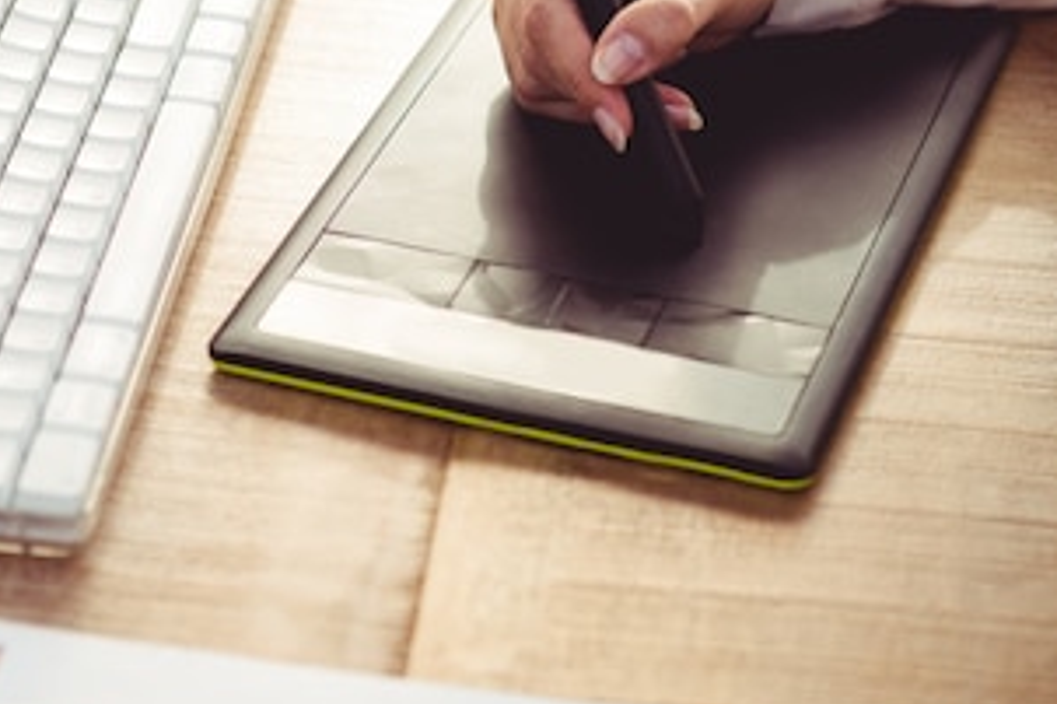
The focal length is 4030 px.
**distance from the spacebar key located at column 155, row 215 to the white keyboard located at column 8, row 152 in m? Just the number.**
0.07

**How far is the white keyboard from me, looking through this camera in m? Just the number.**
1.53

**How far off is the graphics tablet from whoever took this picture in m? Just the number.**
1.50

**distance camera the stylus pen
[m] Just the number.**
1.55

